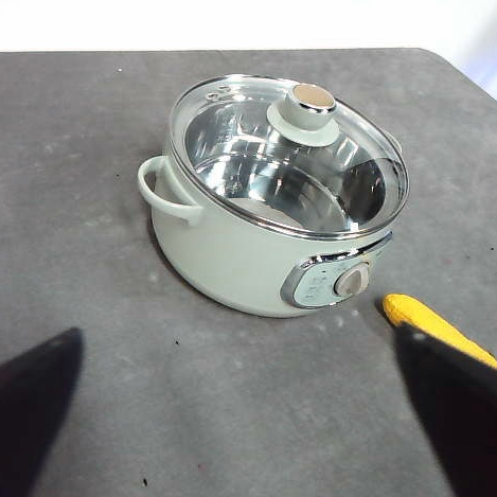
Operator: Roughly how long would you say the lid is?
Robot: Roughly 0.235m at its longest.
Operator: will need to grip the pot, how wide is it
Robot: Around 0.215m across.
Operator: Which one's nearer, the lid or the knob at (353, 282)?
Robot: The knob.
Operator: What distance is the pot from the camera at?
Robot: It's roughly 0.576m from the lens.
